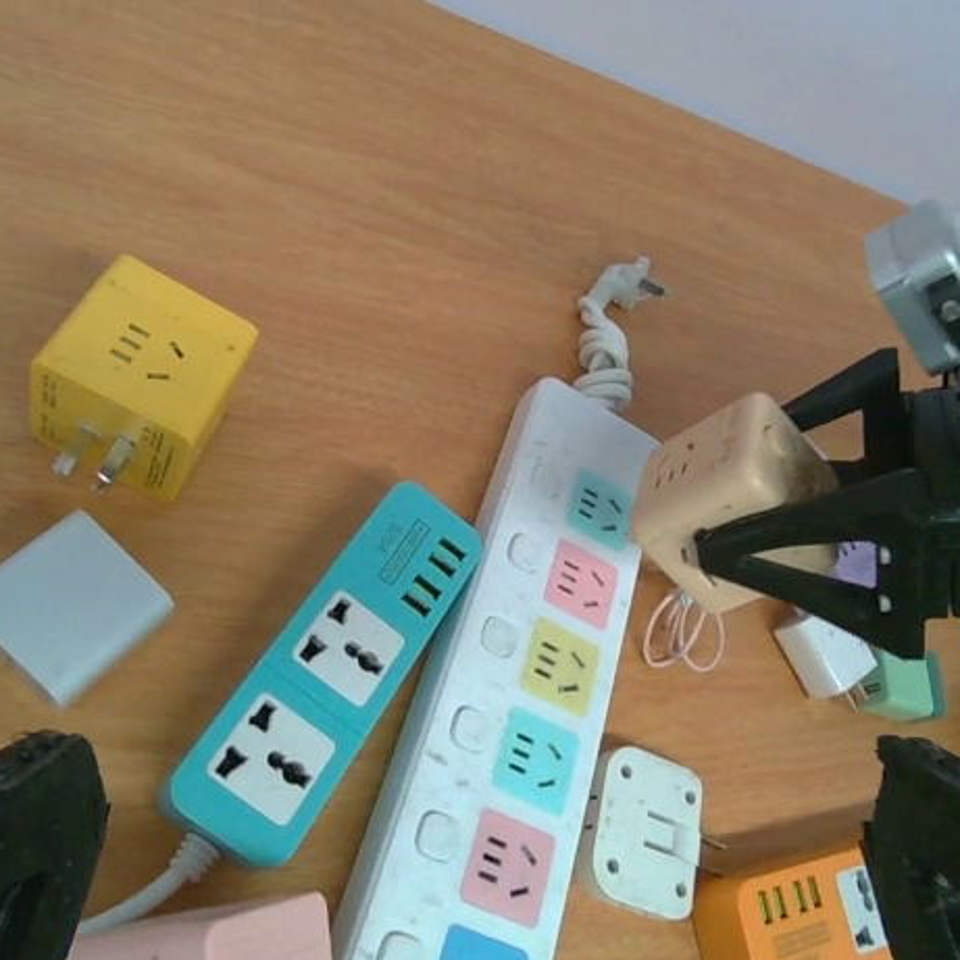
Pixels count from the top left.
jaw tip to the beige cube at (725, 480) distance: 214 millimetres
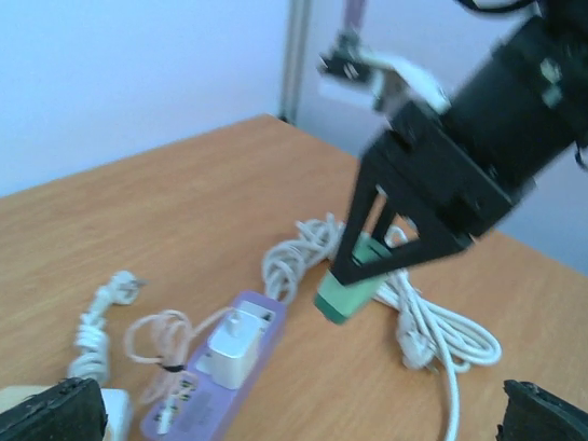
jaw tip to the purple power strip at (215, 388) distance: 241 millimetres
